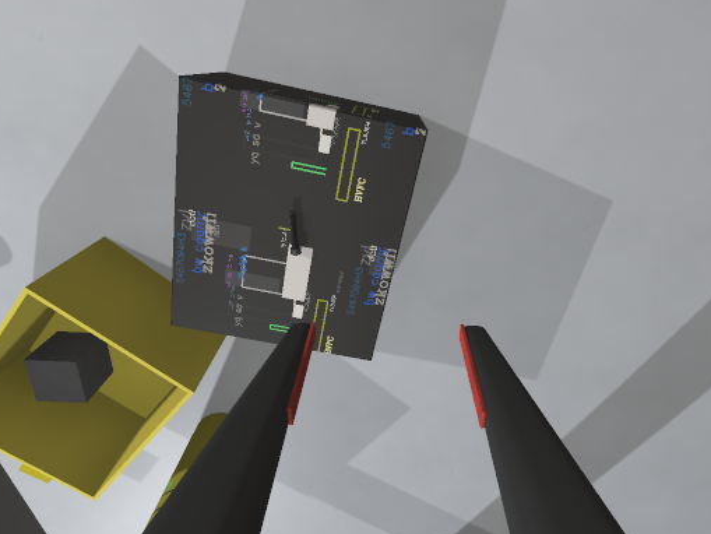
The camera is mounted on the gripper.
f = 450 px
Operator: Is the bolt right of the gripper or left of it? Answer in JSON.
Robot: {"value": "left"}
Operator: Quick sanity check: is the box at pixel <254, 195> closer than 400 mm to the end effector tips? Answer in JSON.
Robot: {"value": true}
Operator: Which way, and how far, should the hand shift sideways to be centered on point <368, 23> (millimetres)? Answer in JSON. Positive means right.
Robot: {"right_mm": -14}
